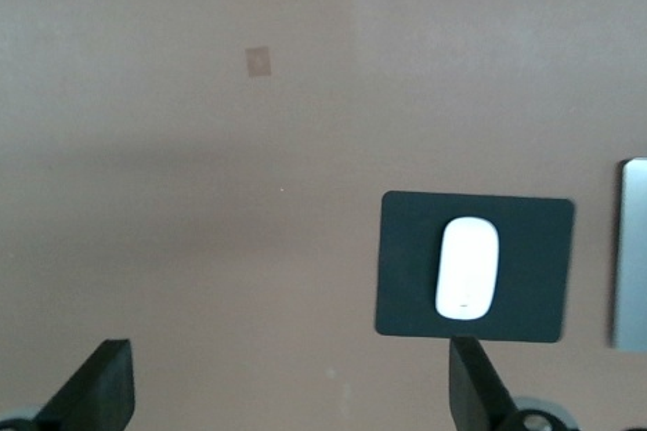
**Question:** Is the mouse further left than the gripper is?
**Answer:** no

**Question:** remaining fingertip advance to the mouse? Measure in cm. Number only.
**Answer:** 39.2

